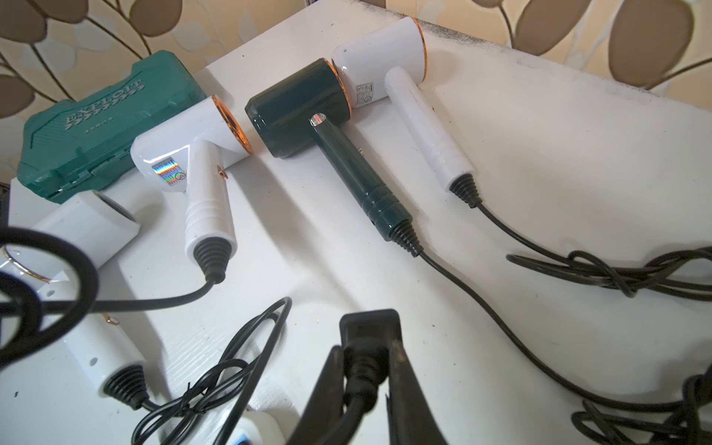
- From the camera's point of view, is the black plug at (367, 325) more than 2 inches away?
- Yes
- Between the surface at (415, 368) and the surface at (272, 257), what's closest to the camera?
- The surface at (415, 368) is the nearer one.
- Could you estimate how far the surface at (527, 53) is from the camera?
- Approximately 14 inches.
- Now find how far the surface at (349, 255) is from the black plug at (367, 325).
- Somewhere around 6 inches.
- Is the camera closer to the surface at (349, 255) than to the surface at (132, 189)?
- Yes
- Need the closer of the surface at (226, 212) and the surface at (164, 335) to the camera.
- The surface at (226, 212), it seems.
